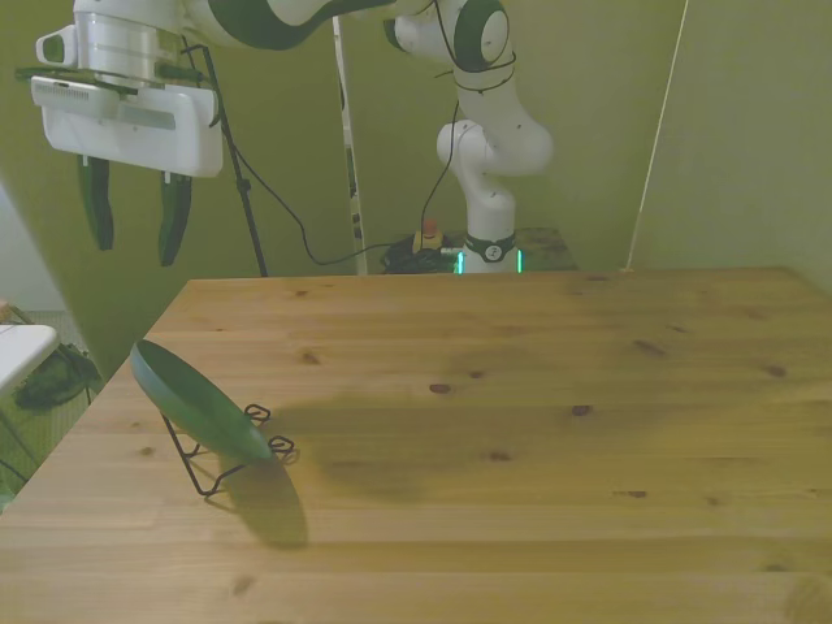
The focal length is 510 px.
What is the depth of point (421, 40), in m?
0.80
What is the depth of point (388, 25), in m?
0.82
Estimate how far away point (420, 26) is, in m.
0.78
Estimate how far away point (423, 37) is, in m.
0.79
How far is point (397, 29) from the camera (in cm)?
81.4
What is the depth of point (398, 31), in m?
0.82
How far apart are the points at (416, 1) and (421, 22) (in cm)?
7.8
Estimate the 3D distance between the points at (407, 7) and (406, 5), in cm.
0.3
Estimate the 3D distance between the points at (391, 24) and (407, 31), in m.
0.03
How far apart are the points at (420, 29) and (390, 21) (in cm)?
6.3
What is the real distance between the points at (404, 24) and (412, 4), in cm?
10.4
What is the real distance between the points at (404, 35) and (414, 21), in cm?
3.6
